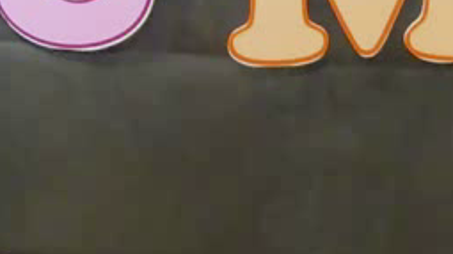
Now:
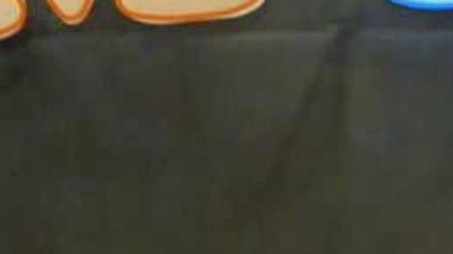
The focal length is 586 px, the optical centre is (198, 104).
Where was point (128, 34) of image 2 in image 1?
[406, 69]
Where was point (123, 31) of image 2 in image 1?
[403, 65]
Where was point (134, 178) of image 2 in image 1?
[402, 192]
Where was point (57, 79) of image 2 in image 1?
[341, 102]
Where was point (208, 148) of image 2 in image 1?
out of view
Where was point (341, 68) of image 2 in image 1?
out of view
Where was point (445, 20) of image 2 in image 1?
out of view
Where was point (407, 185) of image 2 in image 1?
out of view
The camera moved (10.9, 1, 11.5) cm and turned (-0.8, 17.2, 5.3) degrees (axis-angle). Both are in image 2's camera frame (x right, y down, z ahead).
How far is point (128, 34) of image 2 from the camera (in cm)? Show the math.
Same point in image 1: (406, 69)
Lens distortion: too large to triangulate
Estimated depth ≈ 56.1 cm
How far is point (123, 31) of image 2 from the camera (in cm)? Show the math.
Same point in image 1: (403, 65)
Lens distortion: too large to triangulate
Estimated depth ≈ 56.0 cm
